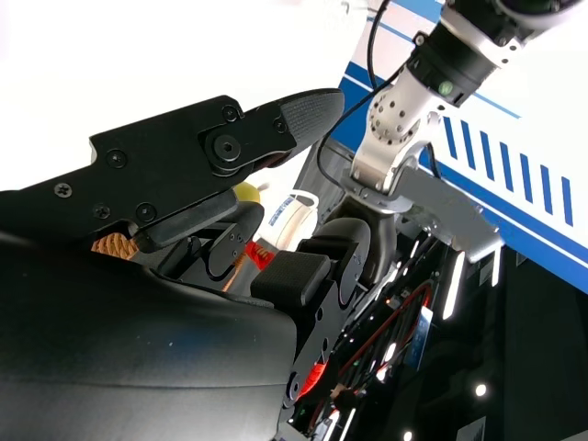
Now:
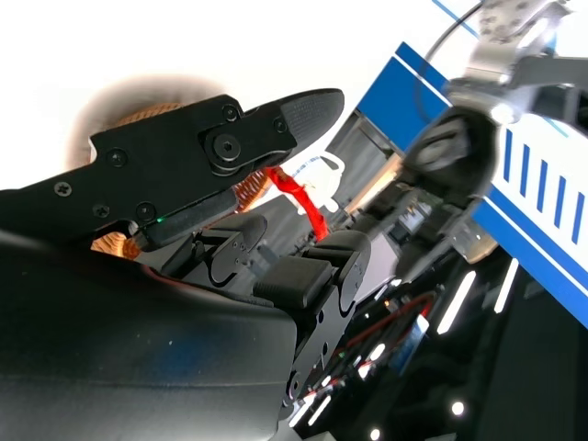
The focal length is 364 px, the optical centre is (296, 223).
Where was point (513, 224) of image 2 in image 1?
[489, 207]
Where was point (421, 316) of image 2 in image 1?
[424, 307]
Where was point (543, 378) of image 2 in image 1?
[553, 341]
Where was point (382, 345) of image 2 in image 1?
[393, 344]
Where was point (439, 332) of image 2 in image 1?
[444, 317]
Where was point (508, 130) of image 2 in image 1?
[462, 121]
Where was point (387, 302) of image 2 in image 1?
[388, 300]
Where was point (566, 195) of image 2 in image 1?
[530, 170]
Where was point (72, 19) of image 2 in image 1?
[31, 160]
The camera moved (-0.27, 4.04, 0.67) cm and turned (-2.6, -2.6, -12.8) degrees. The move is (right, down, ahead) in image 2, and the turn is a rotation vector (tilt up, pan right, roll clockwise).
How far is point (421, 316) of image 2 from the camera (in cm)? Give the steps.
Same point in image 1: (424, 307)
Lens distortion: small
Corrected for the turn = (424, 307) rotated by (2.6, 2.6, 12.8) degrees = (421, 319)
Shift in y = 319 − 316 = 3 px, too small to triangulate
Depth by eye ≈ 471.5 cm
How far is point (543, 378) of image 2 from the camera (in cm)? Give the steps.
Same point in image 1: (553, 341)
Lens distortion: small
Corrected for the turn = (553, 341) rotated by (2.6, 2.6, 12.8) degrees = (542, 383)
Shift in y = 383 − 378 = 5 px, too small to triangulate
Depth by eye ≈ 291.7 cm
